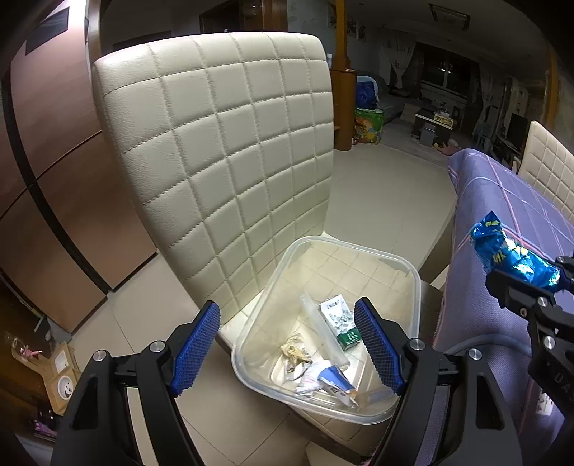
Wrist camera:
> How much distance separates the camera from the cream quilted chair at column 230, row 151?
0.268 metres
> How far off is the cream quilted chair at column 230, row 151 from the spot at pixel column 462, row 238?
0.347 metres
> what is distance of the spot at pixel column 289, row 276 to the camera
0.362 metres
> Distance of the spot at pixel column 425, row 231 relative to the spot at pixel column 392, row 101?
3.358 metres
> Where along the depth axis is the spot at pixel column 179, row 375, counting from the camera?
0.062 metres
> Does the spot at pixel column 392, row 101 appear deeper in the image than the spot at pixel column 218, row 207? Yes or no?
yes
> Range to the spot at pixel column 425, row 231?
1.279 metres
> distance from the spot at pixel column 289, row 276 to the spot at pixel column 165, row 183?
0.239 metres
